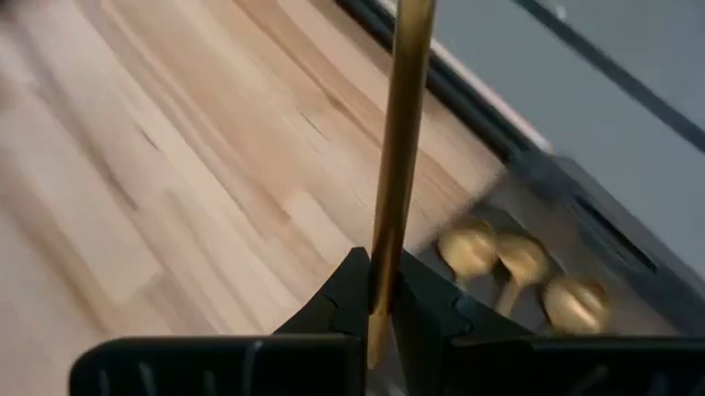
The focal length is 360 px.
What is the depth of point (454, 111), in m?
0.291
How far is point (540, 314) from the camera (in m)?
0.247
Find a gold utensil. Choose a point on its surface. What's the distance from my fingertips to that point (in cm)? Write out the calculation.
Where the fingertips would meet: pixel (385, 260), depth ≈ 10.9 cm
Gold utensil: pixel (468, 242), depth ≈ 24.2 cm
Ahead = object depth − fingertip depth = 24.2 − 10.9 = 13.3 cm
Right of the fingertips ≈ 6.9 cm
Down from the fingertips ≈ 1.1 cm
Total distance = √(ahead² + right² + down²) = √(13.3² + 6.9² + 1.1²) = 15.0 cm
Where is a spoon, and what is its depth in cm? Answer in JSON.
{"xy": [576, 298], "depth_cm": 23.4}
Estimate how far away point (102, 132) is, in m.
0.292
